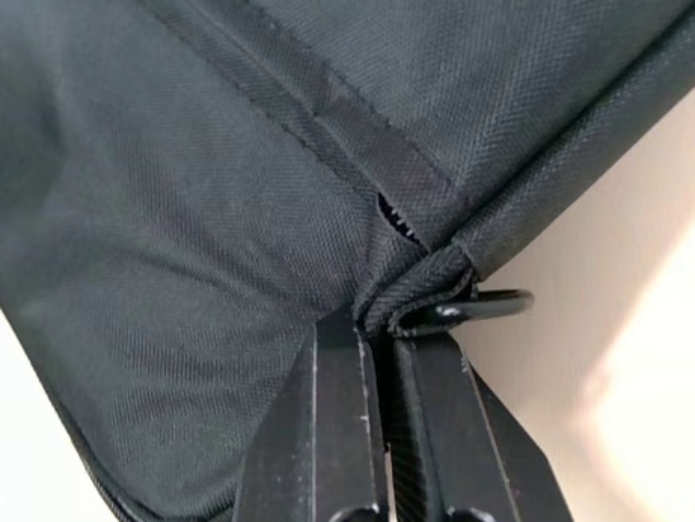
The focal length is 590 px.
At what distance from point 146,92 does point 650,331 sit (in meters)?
0.12

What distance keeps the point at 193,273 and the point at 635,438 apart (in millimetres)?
90

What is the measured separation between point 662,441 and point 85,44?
0.16 metres

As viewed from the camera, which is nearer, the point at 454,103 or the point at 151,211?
the point at 454,103

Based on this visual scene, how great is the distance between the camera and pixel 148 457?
116 mm

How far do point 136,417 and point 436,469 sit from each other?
0.259 ft

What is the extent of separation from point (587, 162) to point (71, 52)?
129 mm

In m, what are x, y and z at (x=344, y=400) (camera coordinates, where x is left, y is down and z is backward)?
(0.000, 0.016, -0.069)

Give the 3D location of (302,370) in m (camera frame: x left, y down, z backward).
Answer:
(0.006, 0.014, -0.074)

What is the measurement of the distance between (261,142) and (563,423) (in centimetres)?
7.9

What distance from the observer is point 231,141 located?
115mm

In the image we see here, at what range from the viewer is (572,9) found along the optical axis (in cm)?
8.4

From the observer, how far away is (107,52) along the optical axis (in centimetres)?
14.0

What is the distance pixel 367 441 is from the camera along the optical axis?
2.53 inches

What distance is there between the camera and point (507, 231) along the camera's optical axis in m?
0.09

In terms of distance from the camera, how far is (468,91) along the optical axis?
87mm

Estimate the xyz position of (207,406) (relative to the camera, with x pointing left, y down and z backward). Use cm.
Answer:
(2.6, 2.7, -10.9)

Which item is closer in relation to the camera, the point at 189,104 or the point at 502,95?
the point at 502,95

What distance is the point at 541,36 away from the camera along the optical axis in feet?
0.28

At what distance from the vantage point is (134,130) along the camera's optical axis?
0.13 meters
